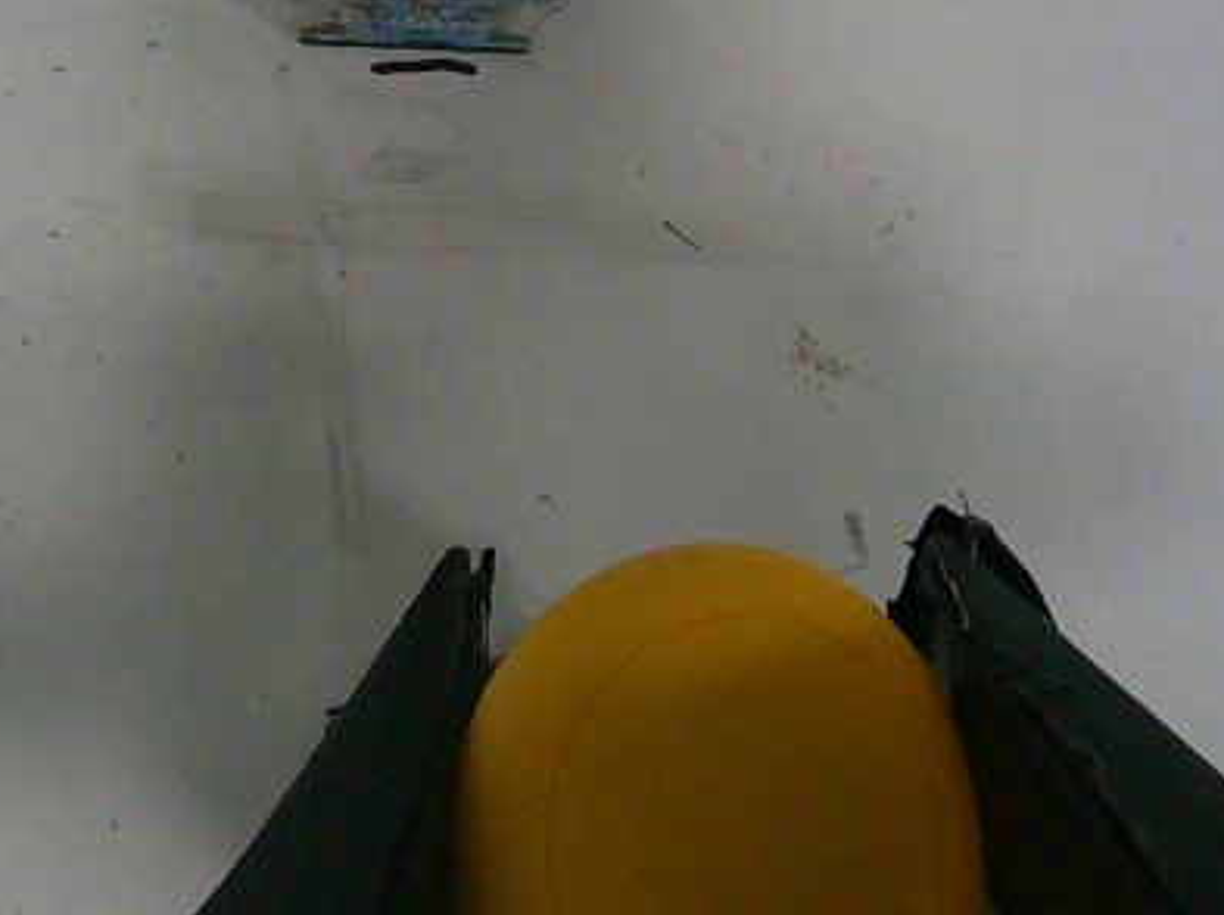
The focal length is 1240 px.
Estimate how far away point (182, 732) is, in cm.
14.1
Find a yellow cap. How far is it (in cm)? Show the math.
Pixel: (714, 807)
Endpoints: (462, 781), (967, 781)
Size in the image = 967 - 462 = 505 px
True size: about 3.3 cm
Depth = focal length * true size / size in the image = 1240 * 3.3 / 505 = 8.1 cm
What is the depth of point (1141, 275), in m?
0.19
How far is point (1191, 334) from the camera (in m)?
0.19
